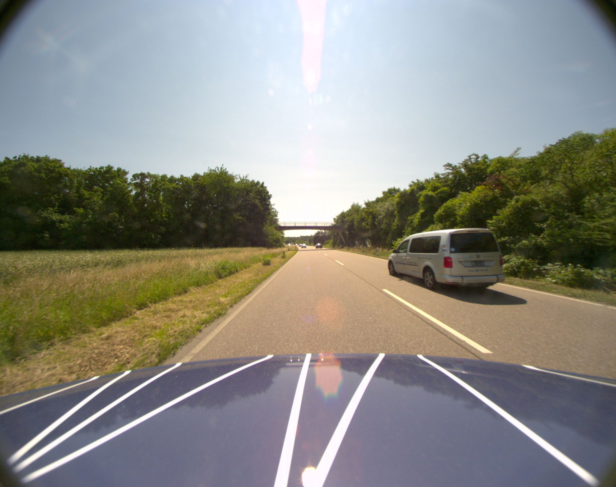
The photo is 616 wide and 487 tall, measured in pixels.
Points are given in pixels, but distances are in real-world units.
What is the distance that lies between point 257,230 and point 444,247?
4249 cm

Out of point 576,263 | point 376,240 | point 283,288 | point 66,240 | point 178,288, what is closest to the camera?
point 576,263

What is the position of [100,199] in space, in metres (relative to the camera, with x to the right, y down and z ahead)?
(-40.20, -8.99, 41.72)

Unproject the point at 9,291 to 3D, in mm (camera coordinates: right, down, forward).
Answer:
(-7060, 1073, 5093)

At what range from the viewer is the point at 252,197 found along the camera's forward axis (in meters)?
44.0

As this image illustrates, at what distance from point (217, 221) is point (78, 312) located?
38614 mm

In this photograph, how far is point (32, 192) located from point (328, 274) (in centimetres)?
5092

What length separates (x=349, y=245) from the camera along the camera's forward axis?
49905 millimetres

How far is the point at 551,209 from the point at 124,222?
1945 inches

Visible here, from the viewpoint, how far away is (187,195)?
38.9m

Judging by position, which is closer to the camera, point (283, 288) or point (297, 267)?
point (283, 288)

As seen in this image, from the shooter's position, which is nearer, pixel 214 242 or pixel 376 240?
pixel 376 240

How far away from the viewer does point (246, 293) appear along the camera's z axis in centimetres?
723

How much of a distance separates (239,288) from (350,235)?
43.6 m

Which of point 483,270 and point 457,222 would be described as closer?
point 483,270

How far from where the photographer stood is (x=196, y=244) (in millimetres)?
39925

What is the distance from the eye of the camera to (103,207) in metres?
38.1

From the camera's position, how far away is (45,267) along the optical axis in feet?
22.3

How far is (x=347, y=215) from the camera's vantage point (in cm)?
5975

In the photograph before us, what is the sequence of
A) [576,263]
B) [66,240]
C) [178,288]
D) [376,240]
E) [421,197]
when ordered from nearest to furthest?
[576,263]
[178,288]
[421,197]
[376,240]
[66,240]

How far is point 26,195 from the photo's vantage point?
116 feet

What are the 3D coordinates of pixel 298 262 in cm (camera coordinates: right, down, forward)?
(-90, 143, 1860)

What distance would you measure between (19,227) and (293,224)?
47.2 meters
